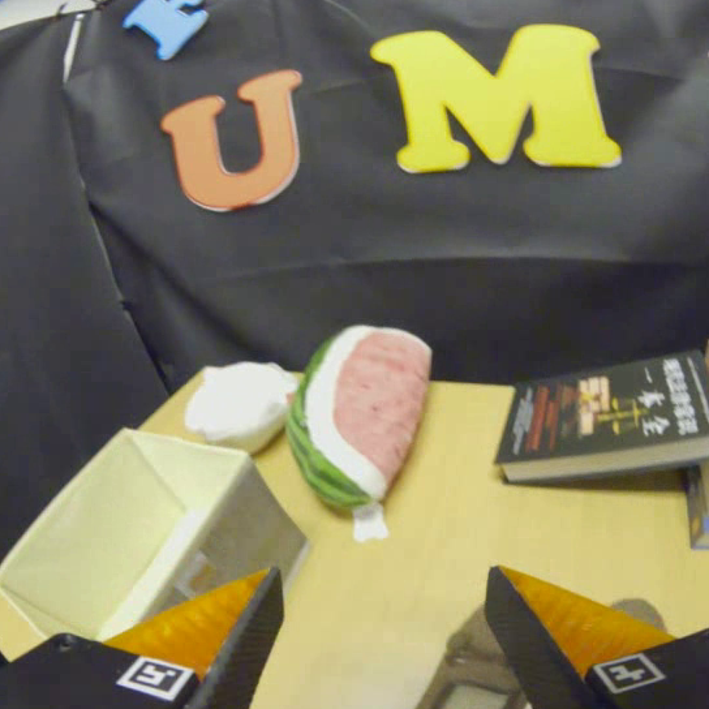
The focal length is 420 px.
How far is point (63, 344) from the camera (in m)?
0.789
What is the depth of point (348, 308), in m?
0.788
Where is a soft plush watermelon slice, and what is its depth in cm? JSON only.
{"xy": [357, 405], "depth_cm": 45.4}
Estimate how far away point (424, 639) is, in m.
0.315
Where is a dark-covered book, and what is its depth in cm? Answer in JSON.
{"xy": [618, 419], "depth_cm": 41.4}
